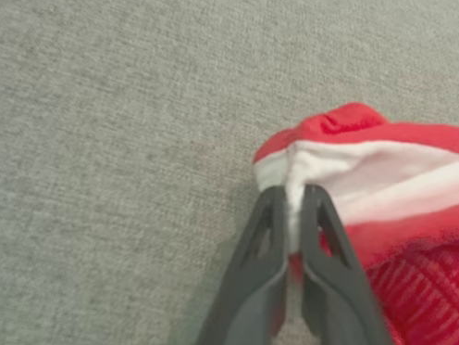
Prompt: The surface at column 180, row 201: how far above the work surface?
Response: 0.0 centimetres

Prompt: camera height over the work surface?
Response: 10.5 centimetres

